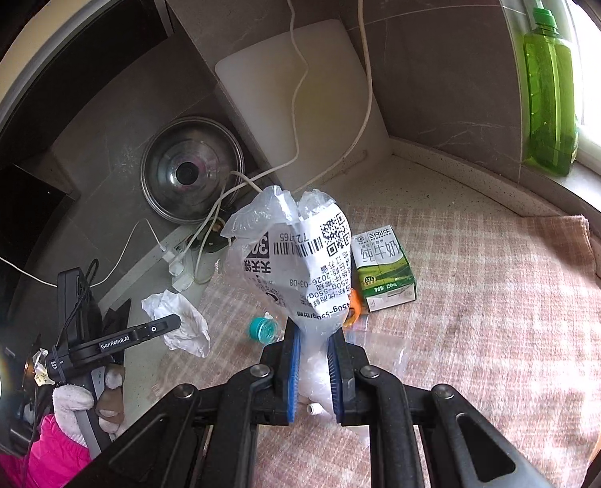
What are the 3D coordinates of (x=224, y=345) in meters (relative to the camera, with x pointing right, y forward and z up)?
(-0.122, 0.357, -0.159)

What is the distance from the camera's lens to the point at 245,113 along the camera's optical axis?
1.304ft

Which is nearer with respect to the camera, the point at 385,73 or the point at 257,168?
the point at 385,73

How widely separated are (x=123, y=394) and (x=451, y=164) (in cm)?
85.2

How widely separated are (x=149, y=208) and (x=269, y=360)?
0.720m

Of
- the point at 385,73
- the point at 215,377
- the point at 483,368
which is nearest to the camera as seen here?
the point at 483,368

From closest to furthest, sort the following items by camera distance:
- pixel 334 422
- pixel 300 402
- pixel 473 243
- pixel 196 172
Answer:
pixel 334 422
pixel 300 402
pixel 473 243
pixel 196 172

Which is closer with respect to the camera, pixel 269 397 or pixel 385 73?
pixel 269 397

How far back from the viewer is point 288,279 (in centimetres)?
9.4

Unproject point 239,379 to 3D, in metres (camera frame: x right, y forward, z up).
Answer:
(-0.020, 0.069, -0.043)

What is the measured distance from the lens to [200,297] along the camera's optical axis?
483 mm

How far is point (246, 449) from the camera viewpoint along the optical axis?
42mm

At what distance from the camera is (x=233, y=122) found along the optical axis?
0.546 m

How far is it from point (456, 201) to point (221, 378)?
479 millimetres

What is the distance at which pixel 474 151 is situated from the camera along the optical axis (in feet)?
1.065

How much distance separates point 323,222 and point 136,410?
547mm

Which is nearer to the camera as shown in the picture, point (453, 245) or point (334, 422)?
point (334, 422)

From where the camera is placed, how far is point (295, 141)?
451mm

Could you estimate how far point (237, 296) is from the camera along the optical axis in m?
0.422

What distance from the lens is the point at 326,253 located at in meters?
0.089

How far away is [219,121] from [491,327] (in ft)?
2.376

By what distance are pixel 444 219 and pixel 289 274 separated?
33.7 cm

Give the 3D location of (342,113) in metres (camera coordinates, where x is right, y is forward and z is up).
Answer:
(0.083, 0.455, 0.270)
